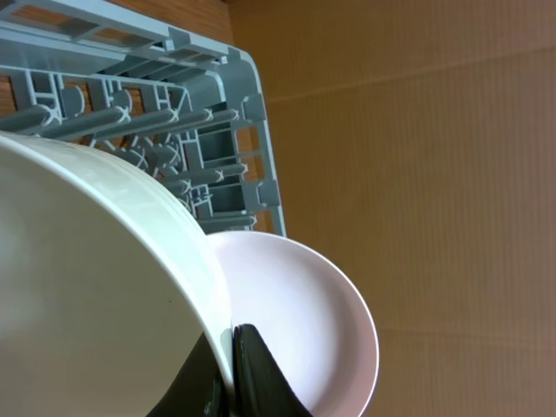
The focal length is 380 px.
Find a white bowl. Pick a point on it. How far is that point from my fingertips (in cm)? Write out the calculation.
Where the fingertips would meet: pixel (228, 345), depth ≈ 9.5 cm
White bowl: pixel (295, 297), depth ≈ 27.9 cm
Ahead = object depth − fingertip depth = 27.9 − 9.5 = 18.4 cm
Right of the fingertips ≈ 4.9 cm
Down from the fingertips ≈ 3.2 cm
Distance = √(ahead² + right² + down²) = √(18.4² + 4.9² + 3.2²) = 19.3 cm
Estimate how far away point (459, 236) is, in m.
0.506
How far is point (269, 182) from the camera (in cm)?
42.1
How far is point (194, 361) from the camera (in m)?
0.071
